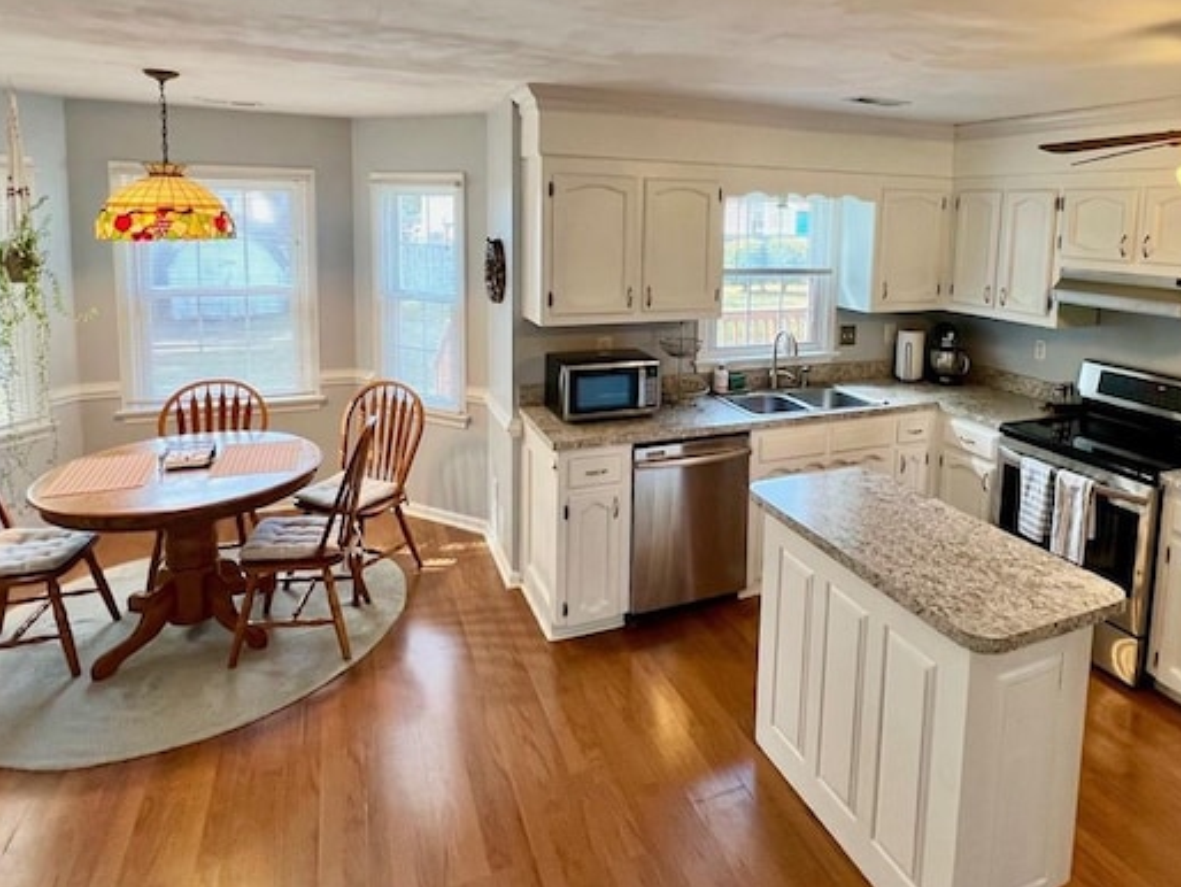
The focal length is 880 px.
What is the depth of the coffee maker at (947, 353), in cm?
509.0
